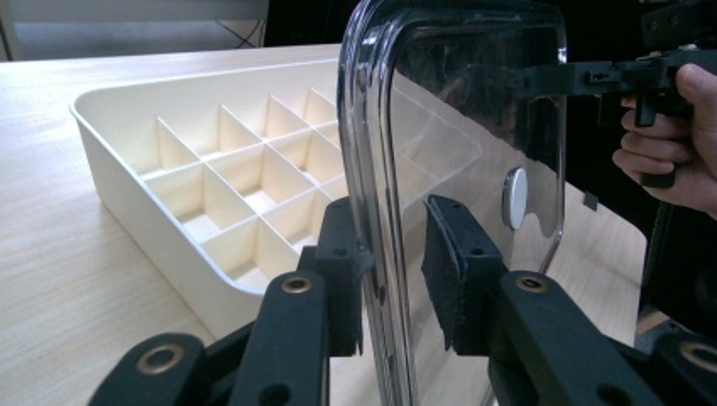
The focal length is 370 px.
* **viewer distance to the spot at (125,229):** 10.2in
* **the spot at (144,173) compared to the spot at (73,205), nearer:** the spot at (73,205)
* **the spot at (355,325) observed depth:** 3.1in
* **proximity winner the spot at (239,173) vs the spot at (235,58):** the spot at (239,173)
